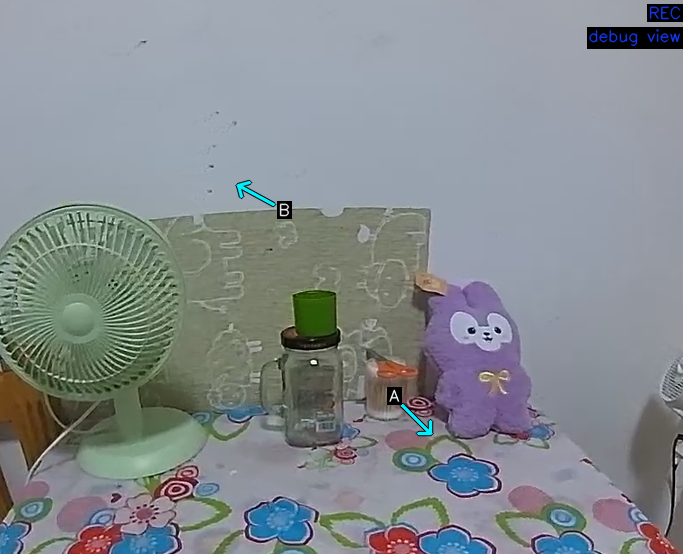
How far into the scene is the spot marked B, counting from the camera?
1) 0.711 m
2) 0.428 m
1
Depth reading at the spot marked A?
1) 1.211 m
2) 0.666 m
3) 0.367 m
2
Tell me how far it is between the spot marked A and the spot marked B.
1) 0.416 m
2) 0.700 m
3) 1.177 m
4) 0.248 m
1
